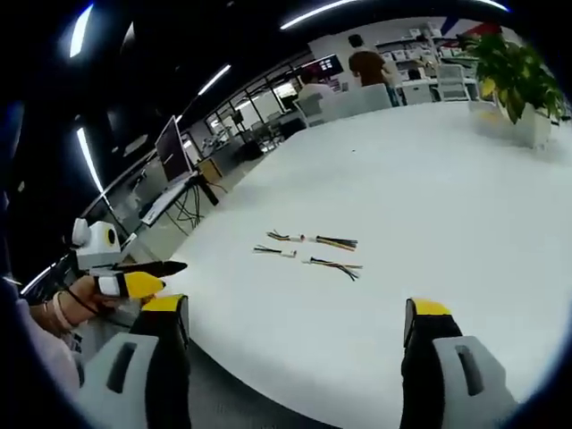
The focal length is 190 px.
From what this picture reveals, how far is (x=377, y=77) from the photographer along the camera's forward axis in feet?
5.382

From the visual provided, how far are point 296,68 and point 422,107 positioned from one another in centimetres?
513.0

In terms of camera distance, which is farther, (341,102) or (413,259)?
(341,102)

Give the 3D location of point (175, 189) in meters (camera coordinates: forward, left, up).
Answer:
(0.603, 0.443, 0.107)

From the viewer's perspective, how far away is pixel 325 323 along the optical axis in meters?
0.187

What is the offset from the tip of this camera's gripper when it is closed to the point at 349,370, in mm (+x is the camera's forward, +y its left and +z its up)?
(4, -44, -93)

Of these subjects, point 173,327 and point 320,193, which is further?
point 320,193

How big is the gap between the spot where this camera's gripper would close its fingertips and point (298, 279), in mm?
131

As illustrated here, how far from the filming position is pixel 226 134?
5.112 m

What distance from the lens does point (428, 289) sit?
0.156 metres

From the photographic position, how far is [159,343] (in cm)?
5.1

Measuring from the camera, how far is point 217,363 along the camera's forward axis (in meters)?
0.185

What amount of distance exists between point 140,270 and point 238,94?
20.032 feet

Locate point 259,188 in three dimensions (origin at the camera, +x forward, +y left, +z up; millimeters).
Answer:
(611, 112, 97)

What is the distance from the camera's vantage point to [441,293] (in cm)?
14.3

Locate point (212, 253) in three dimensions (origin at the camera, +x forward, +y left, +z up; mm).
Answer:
(418, 195, -87)

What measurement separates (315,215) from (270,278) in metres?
0.145

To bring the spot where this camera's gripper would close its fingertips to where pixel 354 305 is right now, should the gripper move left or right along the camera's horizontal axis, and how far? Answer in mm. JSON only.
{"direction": "right", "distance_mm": 58}

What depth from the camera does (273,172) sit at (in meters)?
0.683

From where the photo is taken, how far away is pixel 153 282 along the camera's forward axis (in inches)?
5.81

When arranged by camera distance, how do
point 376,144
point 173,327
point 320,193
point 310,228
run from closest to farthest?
point 173,327 < point 310,228 < point 320,193 < point 376,144

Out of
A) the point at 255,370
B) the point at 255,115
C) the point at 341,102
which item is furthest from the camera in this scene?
the point at 255,115

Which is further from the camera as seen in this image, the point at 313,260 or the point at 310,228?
the point at 310,228

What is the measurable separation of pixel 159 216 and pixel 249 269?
426mm

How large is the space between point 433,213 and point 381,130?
469 mm

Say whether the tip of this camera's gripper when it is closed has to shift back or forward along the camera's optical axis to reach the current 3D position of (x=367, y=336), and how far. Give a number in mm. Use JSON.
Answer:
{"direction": "forward", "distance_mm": 25}

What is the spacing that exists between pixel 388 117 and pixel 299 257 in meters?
0.760
